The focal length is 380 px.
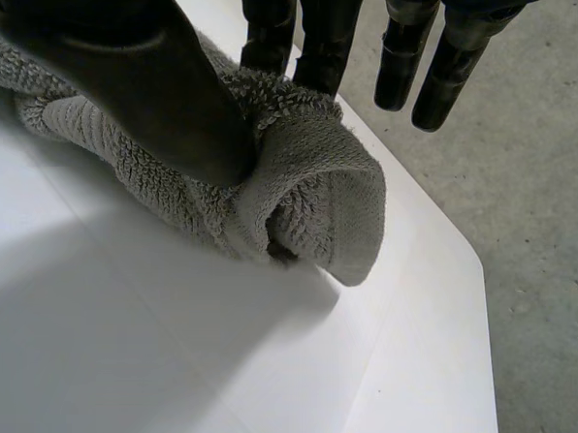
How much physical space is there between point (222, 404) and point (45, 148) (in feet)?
0.408

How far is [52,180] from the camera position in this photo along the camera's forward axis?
0.146m

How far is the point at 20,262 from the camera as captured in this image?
0.124 m

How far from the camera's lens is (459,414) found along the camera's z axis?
0.918 ft

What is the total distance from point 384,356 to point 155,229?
16.8cm

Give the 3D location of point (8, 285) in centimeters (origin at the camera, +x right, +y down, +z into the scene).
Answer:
(-8.9, 2.2, 11.8)

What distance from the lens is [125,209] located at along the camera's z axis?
164 mm

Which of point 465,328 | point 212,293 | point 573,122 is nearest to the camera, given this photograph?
point 212,293

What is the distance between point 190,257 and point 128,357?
0.174 feet

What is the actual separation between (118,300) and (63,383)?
3.2 cm

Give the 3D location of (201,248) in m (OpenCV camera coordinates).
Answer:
(-0.042, 0.015, 0.181)

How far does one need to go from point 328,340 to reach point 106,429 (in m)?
0.126

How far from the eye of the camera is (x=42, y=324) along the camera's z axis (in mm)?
119

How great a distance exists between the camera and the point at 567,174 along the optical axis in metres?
0.541

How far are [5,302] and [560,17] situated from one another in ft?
2.119

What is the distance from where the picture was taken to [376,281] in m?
0.299

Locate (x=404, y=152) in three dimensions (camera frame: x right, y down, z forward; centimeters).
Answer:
(18.8, -10.4, 62.3)

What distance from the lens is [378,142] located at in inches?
24.36

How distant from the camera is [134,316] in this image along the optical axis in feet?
0.460

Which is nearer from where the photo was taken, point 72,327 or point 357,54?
point 72,327

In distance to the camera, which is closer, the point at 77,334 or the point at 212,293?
the point at 77,334

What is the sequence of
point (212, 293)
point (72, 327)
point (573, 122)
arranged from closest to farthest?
point (72, 327), point (212, 293), point (573, 122)

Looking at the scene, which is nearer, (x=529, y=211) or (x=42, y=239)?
(x=42, y=239)
